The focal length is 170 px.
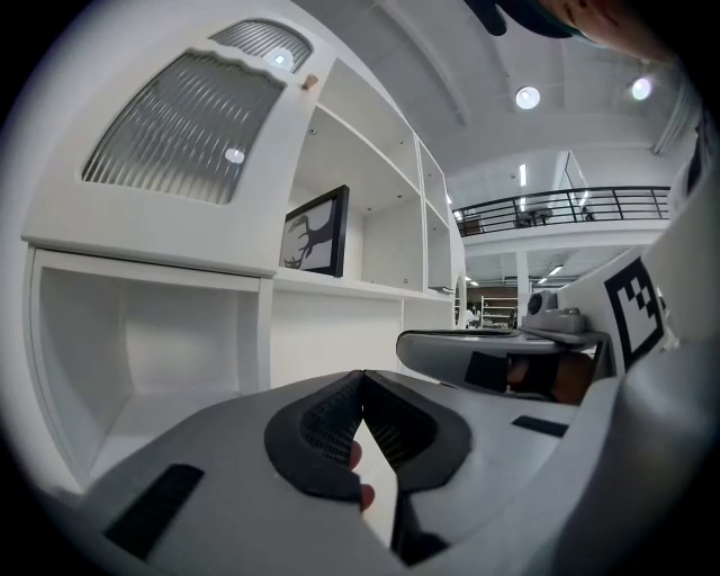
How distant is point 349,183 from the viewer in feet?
1.454

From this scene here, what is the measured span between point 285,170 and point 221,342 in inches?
13.92

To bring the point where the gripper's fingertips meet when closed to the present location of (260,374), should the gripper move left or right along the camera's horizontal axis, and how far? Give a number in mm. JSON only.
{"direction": "left", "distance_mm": 120}

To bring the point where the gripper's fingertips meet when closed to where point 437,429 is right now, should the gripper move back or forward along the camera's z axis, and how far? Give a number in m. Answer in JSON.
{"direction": "back", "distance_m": 0.061}

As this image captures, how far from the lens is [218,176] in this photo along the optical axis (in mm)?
123

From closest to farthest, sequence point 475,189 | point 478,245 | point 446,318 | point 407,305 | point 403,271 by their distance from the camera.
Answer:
point 403,271 < point 446,318 < point 407,305 < point 478,245 < point 475,189

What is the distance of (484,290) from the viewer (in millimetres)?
4655

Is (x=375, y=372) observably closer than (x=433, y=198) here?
Yes

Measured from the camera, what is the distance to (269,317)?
17.3 cm

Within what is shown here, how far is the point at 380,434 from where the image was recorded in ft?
0.273

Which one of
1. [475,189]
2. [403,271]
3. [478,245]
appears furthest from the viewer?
[475,189]

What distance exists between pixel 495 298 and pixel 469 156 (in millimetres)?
3999

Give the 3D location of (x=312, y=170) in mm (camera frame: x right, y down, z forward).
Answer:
(-129, -308, 384)

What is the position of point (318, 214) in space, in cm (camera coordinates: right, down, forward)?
(-7.6, -13.0, 28.2)

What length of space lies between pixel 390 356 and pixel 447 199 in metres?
0.779

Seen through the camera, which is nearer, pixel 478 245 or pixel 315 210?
pixel 315 210

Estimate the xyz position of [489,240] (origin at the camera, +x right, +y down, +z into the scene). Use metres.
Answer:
(2.539, -0.943, 2.832)

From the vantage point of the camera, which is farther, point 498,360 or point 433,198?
point 433,198

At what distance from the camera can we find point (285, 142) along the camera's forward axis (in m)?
0.166

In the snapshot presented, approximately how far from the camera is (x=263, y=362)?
16.4cm

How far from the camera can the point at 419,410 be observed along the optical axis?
61 mm

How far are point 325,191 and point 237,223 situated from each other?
0.414m

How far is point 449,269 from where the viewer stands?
2.184 feet

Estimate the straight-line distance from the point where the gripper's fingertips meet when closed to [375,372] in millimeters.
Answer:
9

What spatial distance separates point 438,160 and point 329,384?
5.099m

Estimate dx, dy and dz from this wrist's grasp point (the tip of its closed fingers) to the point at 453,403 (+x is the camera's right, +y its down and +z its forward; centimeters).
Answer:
(3.3, -0.2, -4.8)

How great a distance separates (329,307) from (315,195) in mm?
356
